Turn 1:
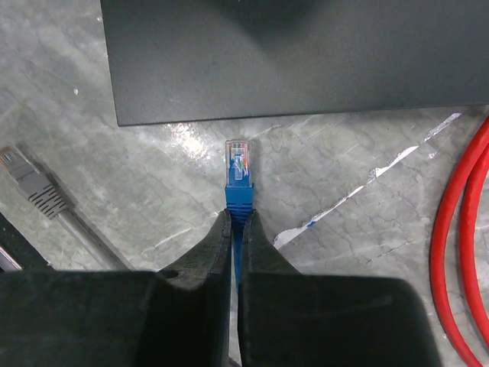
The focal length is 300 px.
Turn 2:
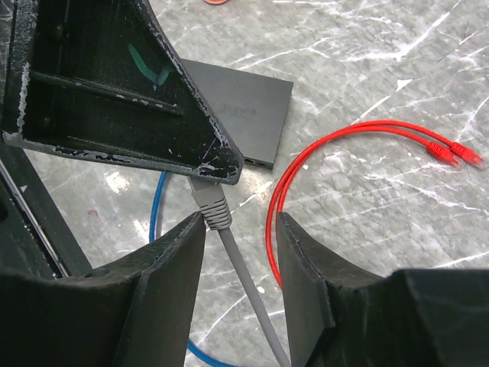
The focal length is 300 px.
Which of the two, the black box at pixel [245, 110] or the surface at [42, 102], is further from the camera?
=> The black box at pixel [245, 110].
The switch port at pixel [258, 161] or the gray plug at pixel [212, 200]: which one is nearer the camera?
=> The gray plug.
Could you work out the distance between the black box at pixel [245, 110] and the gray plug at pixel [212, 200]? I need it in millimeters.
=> 215mm.
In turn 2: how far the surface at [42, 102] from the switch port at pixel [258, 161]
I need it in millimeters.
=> 237mm.
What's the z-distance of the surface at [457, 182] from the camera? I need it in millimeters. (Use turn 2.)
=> 336mm.
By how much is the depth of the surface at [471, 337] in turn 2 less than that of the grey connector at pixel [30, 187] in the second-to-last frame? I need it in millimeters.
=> 117mm.
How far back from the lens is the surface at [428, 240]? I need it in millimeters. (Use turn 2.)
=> 322mm.
